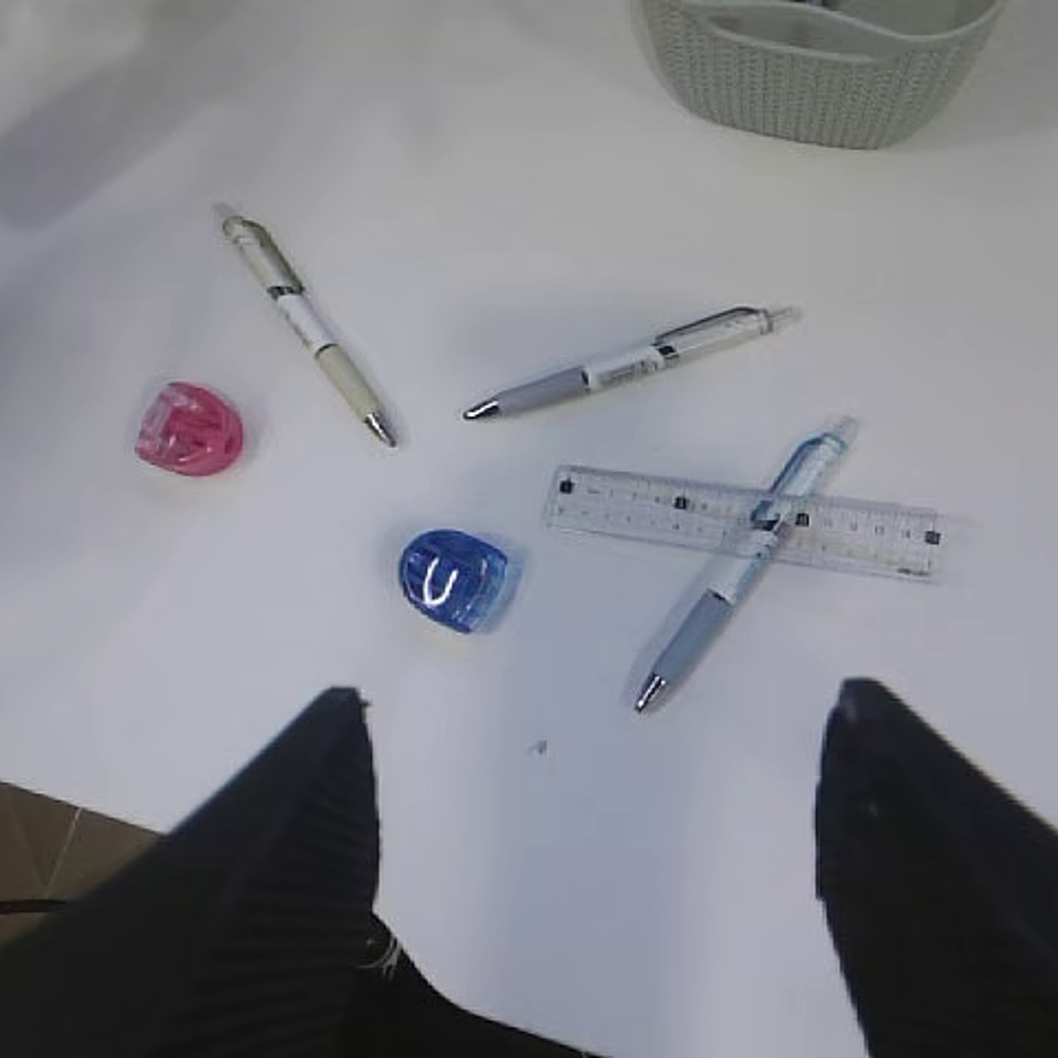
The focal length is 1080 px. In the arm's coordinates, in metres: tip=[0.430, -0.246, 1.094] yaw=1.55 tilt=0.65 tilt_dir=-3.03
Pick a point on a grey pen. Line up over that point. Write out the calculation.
Grey pen: pixel (739, 325)
Where the gripper would land: (656, 719)
Offset right in the picture ≈ 0.040 m
Offset up in the picture ≈ 0.165 m
Picture right, in the arm's axes = (cos(yaw), sin(yaw)) = (cos(1.55), sin(1.55)) = (0.021, 1.000)
Picture up, in the arm's axes = (-sin(yaw), cos(yaw)) = (-1.000, 0.021)
Move = offset right × picture right + offset up × picture up = 0.040 × (0.021, 1.000) + 0.165 × (-1.000, 0.021) = (-0.164, 0.043) m
Goal = tip + move = (0.430, -0.246) + (-0.164, 0.043) = (0.266, -0.203) m
Length of the move = √((-0.164)² + 0.043²) = 0.170 m
Already lined up (within 0.02 m)? 0.170 ≥ 0.02, so no
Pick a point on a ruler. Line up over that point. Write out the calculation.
Ruler: pixel (843, 534)
Where the gripper would land: (656, 719)
Offset right in the picture ≈ 0.078 m
Offset up in the picture ≈ 0.072 m
Picture right, in the arm's axes = (cos(yaw), sin(yaw)) = (cos(1.55), sin(1.55)) = (0.021, 1.000)
Picture up, in the arm's axes = (-sin(yaw), cos(yaw)) = (-1.000, 0.021)
Move = offset right × picture right + offset up × picture up = 0.078 × (0.021, 1.000) + 0.072 × (-1.000, 0.021) = (-0.070, 0.080) m
Goal = tip + move = (0.430, -0.246) + (-0.070, 0.080) = (0.360, -0.166) m
Length of the move = √((-0.070)² + 0.080²) = 0.106 m
Already lined up (within 0.02 m)? 0.106 ≥ 0.02, so no
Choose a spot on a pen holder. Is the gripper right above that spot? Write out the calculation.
Pen holder: pixel (812, 71)
Where the gripper would land: (656, 719)
Offset right in the picture ≈ 0.070 m
Offset up in the picture ≈ 0.253 m
Picture right, in the arm's axes = (cos(yaw), sin(yaw)) = (cos(1.55), sin(1.55)) = (0.021, 1.000)
Picture up, in the arm's axes = (-sin(yaw), cos(yaw)) = (-1.000, 0.021)
Move = offset right × picture right + offset up × picture up = 0.070 × (0.021, 1.000) + 0.253 × (-1.000, 0.021) = (-0.252, 0.075) m
Goal = tip + move = (0.430, -0.246) + (-0.252, 0.075) = (0.178, -0.171) m
Length of the move = √((-0.252)² + 0.075²) = 0.263 m
Lined up (within 0.02 m)? 0.263 ≥ 0.02, so no
